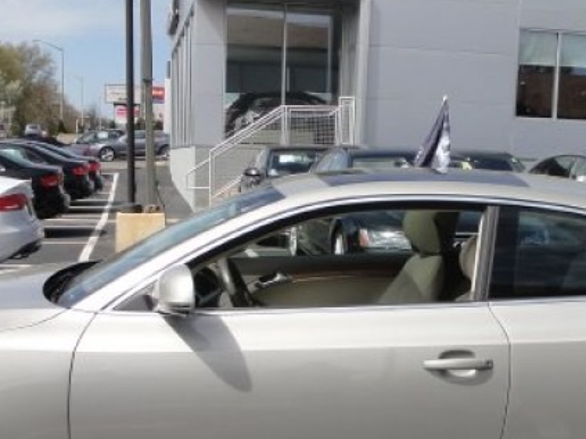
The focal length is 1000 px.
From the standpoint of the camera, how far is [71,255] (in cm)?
1377

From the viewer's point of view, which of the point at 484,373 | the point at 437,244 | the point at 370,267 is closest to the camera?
the point at 484,373

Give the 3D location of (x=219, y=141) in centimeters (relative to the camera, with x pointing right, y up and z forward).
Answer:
(-165, 174, 2312)

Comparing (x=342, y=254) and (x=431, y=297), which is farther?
(x=342, y=254)

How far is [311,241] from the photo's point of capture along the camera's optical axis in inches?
181

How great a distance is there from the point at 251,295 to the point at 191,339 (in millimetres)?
668

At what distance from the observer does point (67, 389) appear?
10.8 ft

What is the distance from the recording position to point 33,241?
11032 mm

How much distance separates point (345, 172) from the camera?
4189 mm

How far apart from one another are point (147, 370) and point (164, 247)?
23.2 inches

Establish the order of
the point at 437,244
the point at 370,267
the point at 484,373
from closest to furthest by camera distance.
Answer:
the point at 484,373 < the point at 437,244 < the point at 370,267

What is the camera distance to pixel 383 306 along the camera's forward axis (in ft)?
11.2

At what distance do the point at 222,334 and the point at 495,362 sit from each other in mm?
912

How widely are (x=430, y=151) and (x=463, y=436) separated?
2617mm

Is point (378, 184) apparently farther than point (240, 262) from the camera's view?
No

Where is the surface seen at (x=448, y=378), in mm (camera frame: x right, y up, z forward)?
(515, -528, 3270)

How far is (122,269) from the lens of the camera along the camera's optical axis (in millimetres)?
3716

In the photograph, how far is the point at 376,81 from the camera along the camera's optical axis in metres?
22.6

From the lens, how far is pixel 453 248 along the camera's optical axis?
383 centimetres

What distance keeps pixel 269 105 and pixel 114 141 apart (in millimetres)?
42686

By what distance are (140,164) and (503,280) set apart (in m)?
47.4

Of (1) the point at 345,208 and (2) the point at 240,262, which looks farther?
(2) the point at 240,262

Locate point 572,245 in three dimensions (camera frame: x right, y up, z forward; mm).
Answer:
(997, -94, 3524)
